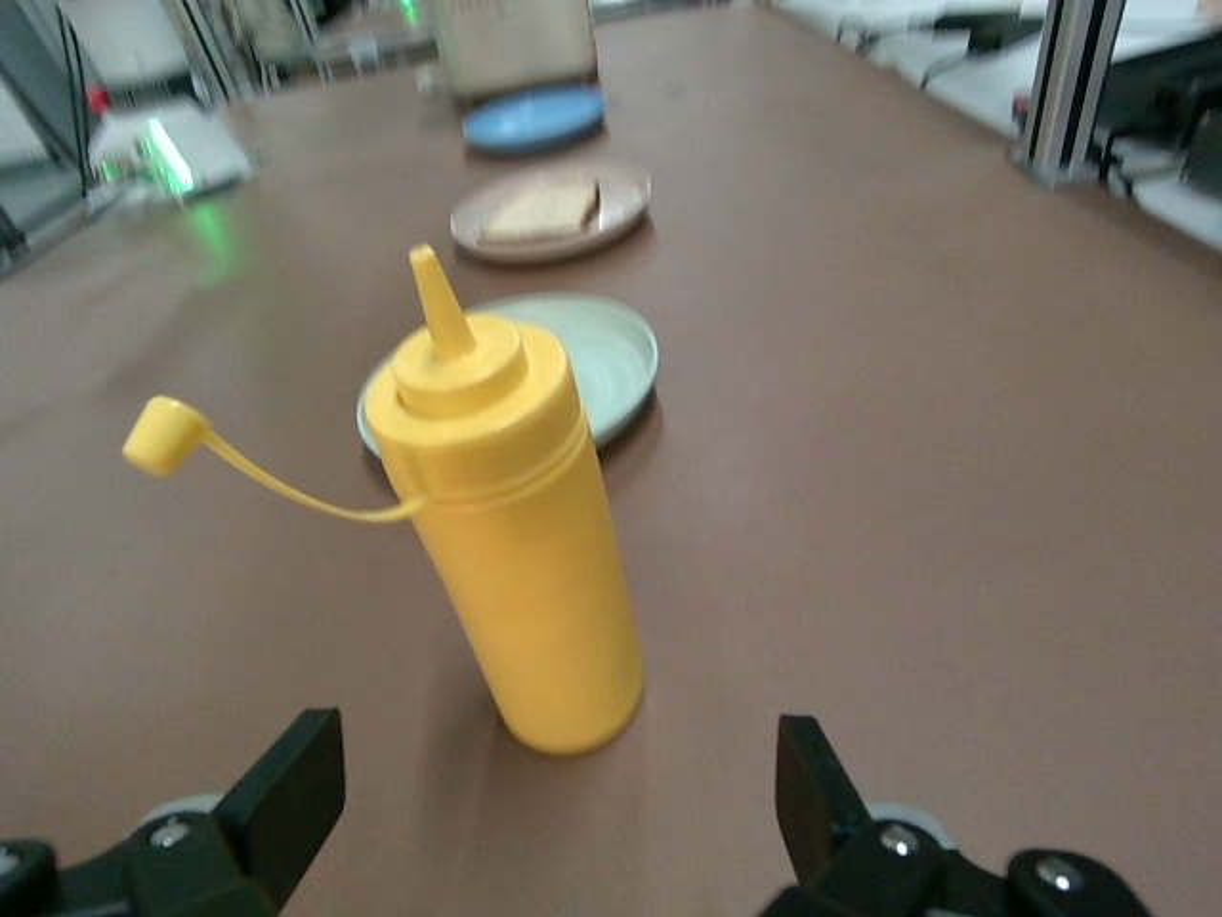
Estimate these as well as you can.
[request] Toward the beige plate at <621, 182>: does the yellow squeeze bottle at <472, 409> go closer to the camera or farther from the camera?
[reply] farther
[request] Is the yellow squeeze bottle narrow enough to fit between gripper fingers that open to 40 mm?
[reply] no
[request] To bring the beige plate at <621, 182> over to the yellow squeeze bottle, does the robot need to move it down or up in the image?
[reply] down
